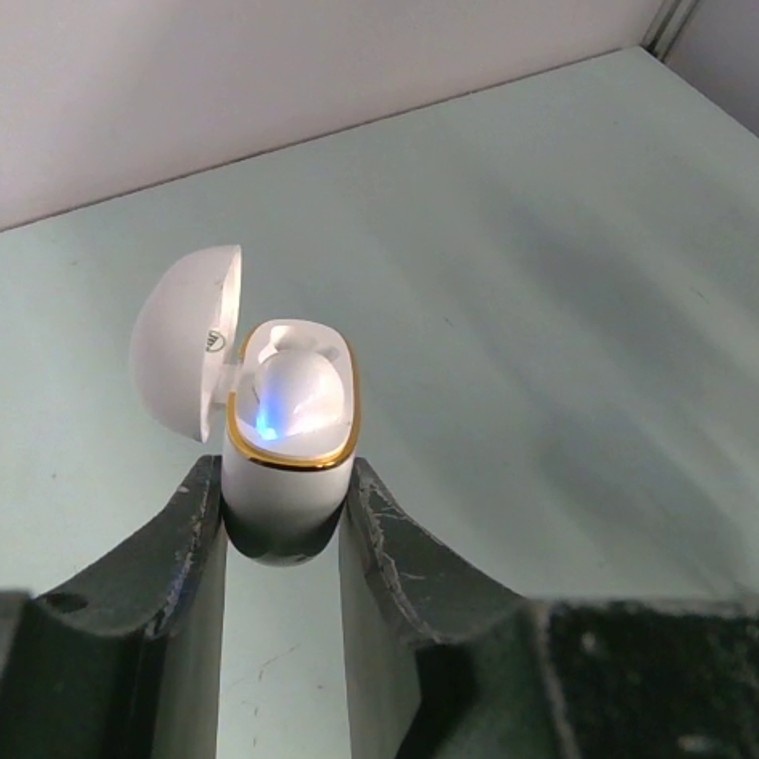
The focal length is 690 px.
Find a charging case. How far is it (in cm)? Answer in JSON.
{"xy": [201, 369], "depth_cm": 12.1}
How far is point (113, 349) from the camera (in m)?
0.509
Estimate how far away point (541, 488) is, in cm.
48.6
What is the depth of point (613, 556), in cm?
46.4
